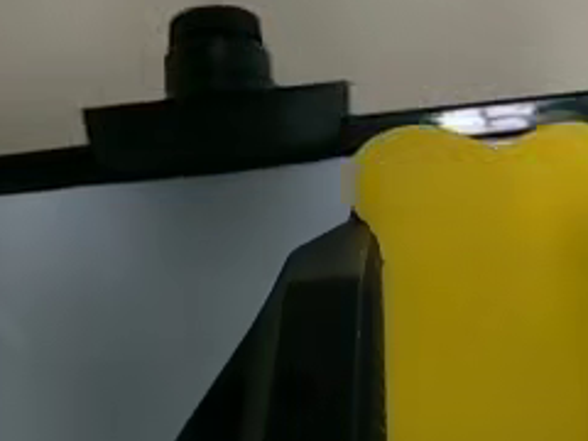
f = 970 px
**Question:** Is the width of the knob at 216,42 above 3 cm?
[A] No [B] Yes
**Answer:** A

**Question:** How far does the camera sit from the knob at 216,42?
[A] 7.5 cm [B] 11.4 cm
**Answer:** B

